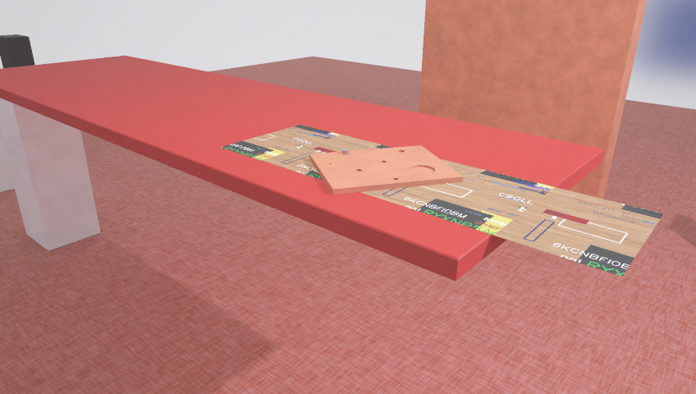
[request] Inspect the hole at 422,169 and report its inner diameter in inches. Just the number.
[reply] 1.6
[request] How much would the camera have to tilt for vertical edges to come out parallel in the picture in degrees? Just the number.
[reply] 23
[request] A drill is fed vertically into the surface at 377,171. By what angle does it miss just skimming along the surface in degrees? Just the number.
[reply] 90
